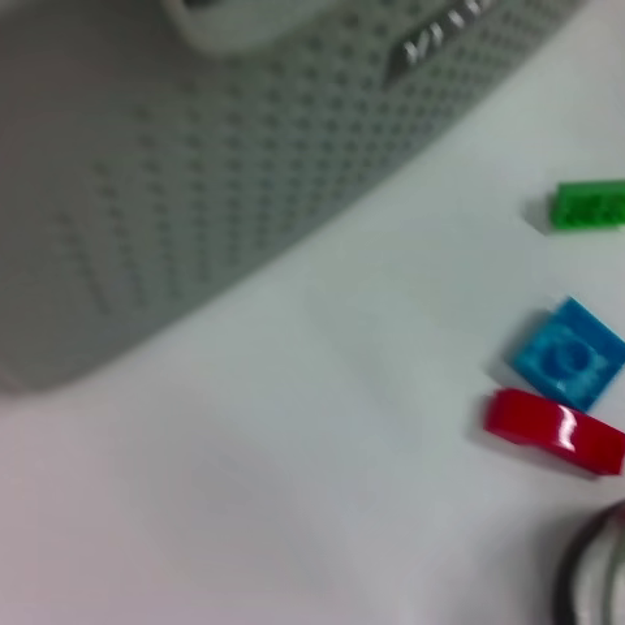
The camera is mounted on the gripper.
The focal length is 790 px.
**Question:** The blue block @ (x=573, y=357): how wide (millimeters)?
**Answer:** 31 mm.

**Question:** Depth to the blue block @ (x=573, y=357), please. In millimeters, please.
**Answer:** 288 mm.

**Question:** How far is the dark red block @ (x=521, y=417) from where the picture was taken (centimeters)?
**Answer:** 27.6 cm.

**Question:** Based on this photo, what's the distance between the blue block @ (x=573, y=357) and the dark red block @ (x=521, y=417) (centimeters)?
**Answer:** 3.1 cm.

